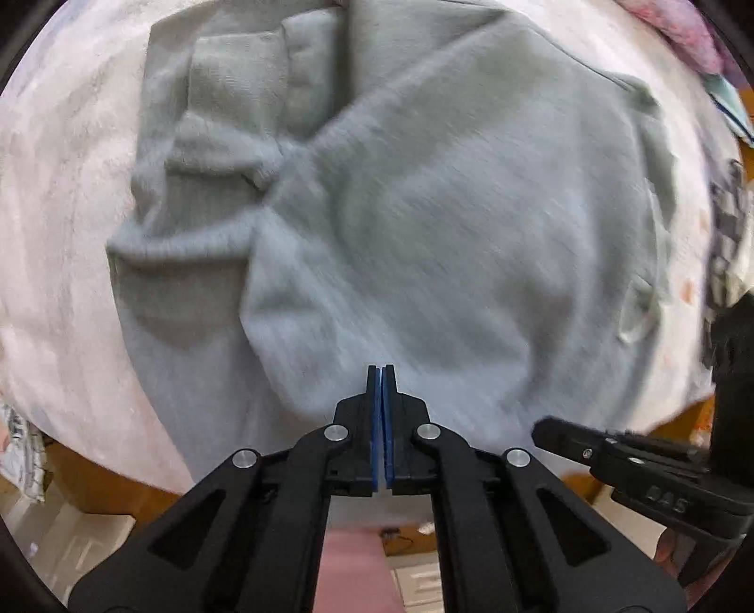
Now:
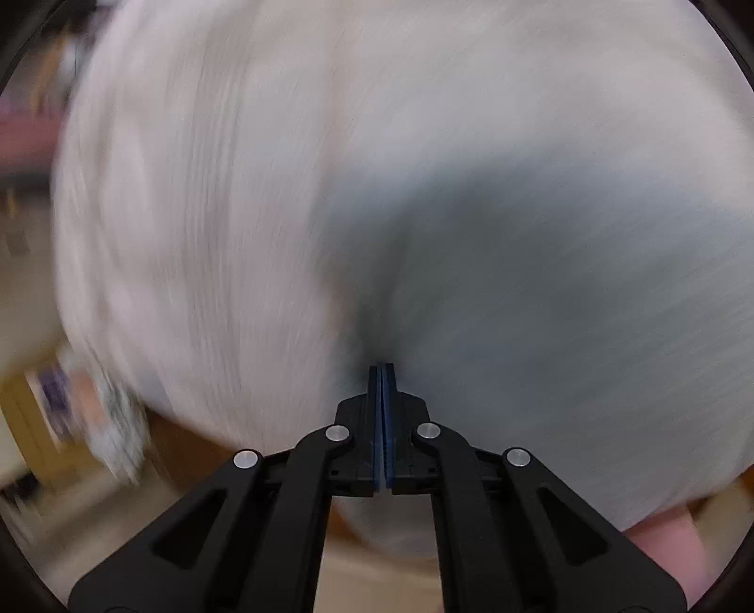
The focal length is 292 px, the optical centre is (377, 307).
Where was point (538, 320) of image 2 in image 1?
[186, 400]
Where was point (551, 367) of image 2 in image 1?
[209, 434]
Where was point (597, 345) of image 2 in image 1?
[244, 424]
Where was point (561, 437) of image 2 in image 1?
hidden
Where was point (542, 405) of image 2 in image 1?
[216, 460]
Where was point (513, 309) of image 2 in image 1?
[167, 390]
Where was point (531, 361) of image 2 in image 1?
[192, 427]
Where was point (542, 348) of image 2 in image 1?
[197, 420]
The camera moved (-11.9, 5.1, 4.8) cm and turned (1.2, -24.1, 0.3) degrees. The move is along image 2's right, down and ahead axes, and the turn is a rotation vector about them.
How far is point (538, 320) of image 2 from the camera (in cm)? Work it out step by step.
Same point in image 1: (186, 400)
Lens distortion: too large to triangulate
Depth ≈ 12.0 cm
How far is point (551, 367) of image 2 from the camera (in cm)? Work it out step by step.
Same point in image 1: (209, 434)
Lens distortion: too large to triangulate
Depth ≈ 12.2 cm
